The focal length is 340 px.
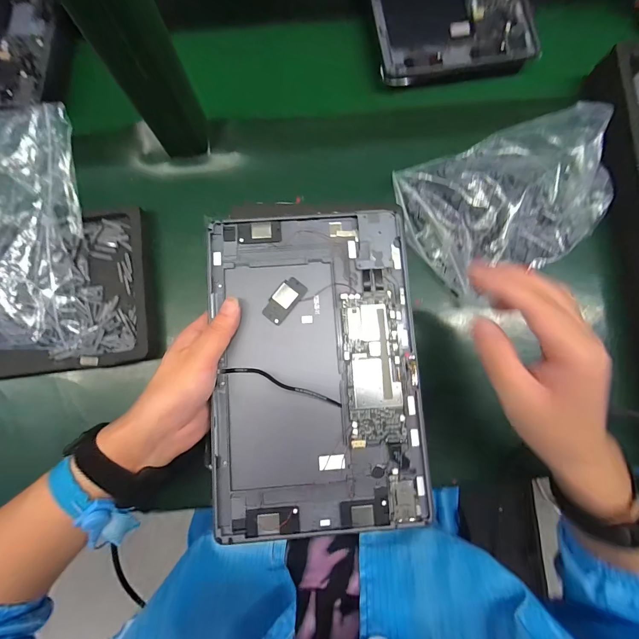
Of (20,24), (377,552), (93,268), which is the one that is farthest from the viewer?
(20,24)

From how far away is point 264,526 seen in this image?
0.26m

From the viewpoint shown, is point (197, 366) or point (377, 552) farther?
point (377, 552)

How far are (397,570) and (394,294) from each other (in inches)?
9.11

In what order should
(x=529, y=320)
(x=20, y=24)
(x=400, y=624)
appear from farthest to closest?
(x=20, y=24) → (x=400, y=624) → (x=529, y=320)

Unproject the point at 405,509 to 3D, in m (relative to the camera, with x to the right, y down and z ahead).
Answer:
(0.066, 0.147, 0.263)

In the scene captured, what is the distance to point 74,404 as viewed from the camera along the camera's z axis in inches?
13.45

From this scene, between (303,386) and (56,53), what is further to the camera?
(56,53)

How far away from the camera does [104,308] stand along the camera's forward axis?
0.33 metres

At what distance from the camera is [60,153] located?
320 millimetres

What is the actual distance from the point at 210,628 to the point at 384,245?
11.71 inches

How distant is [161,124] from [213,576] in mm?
388

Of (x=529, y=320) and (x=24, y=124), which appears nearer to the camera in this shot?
(x=529, y=320)

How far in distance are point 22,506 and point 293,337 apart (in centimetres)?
22.2

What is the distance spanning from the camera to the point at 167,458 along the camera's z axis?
0.25 m

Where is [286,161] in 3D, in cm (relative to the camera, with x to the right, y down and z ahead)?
(-3.7, -17.2, 37.1)

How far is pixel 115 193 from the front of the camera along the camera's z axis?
1.136 feet

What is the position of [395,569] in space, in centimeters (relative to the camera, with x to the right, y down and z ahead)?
(6.4, 21.0, 28.5)

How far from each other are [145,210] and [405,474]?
13.95 inches

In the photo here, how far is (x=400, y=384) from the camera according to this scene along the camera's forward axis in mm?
277

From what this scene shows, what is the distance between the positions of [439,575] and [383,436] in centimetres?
12.6

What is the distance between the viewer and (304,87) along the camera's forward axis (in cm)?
37.2

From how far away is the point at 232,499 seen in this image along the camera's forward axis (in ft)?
0.85
